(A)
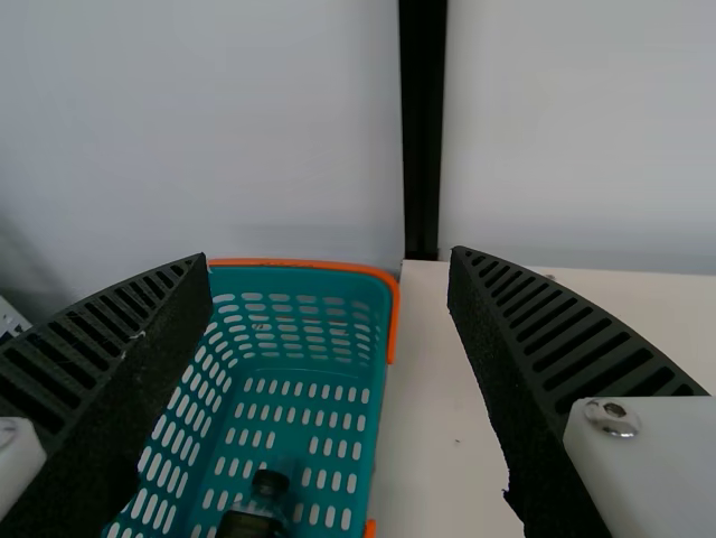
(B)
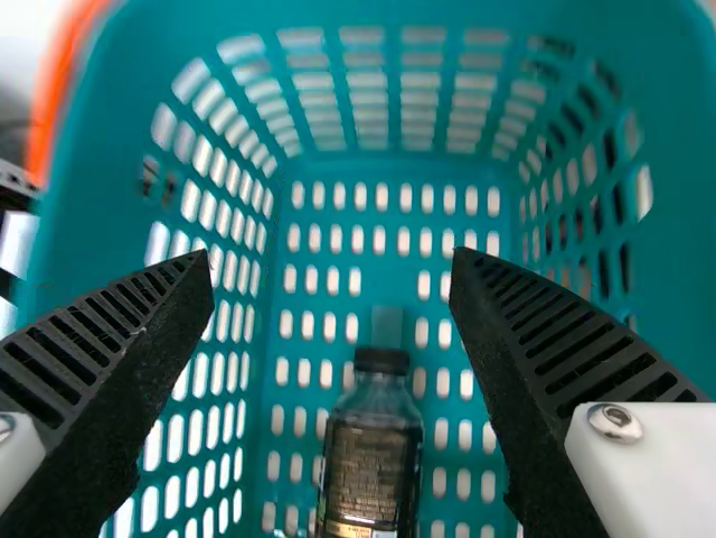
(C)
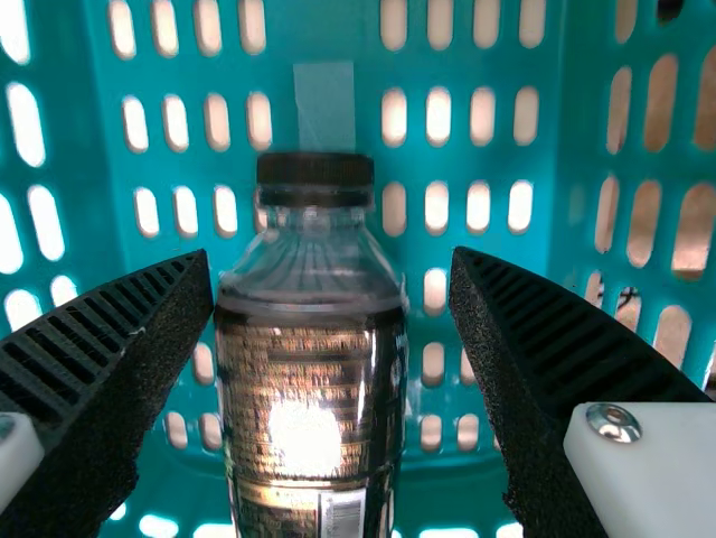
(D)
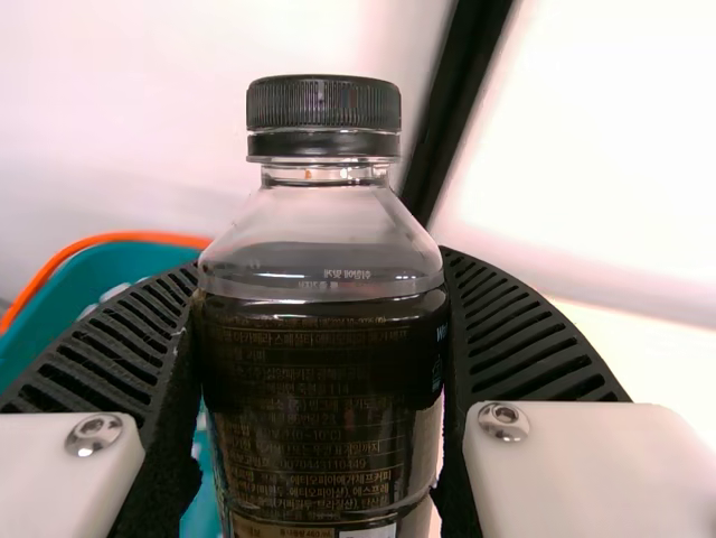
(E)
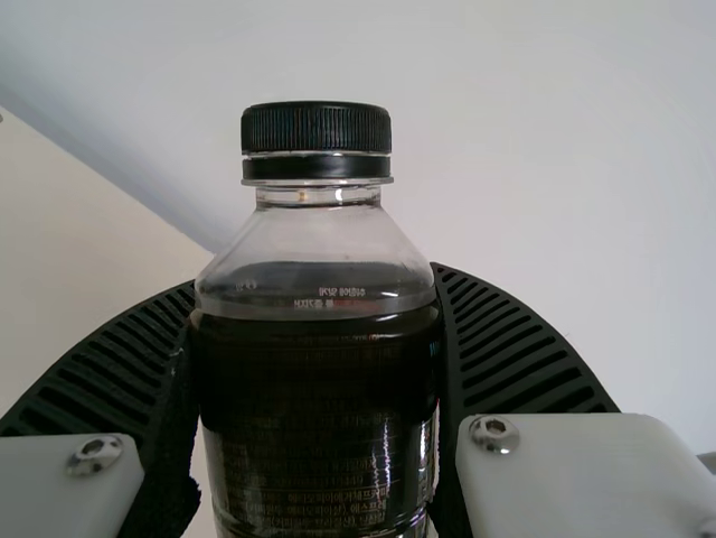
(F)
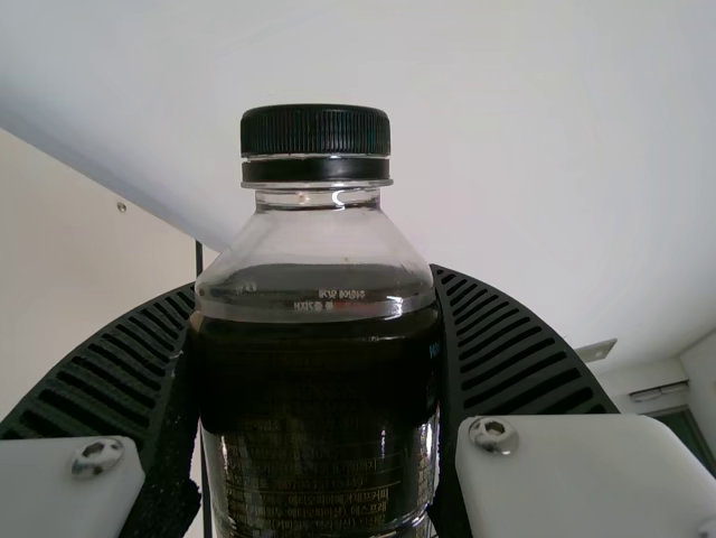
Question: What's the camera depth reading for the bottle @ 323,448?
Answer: Approximately 8.9 centimeters.

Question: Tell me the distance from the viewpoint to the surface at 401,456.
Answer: Approximately 9.4 centimeters.

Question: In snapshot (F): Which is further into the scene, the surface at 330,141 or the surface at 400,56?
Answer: The surface at 400,56.

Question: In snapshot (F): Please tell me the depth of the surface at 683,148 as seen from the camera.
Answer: Approximately 71.5 centimeters.

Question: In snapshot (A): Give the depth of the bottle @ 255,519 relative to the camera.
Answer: Approximately 42.2 centimeters.

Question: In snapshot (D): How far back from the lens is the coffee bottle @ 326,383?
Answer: Approximately 8.8 centimeters.

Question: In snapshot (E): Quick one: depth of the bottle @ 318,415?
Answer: Approximately 8.9 centimeters.

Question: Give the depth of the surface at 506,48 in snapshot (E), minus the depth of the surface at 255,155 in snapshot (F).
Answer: 45.6 centimeters.

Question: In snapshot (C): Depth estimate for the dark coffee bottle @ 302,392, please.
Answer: Approximately 13.2 centimeters.

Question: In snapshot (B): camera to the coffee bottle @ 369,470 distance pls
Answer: Approximately 26.5 centimeters.

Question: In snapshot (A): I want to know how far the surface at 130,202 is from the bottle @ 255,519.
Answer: Approximately 46.5 centimeters.

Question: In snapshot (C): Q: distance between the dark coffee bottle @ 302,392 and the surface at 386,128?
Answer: Approximately 11.1 centimeters.

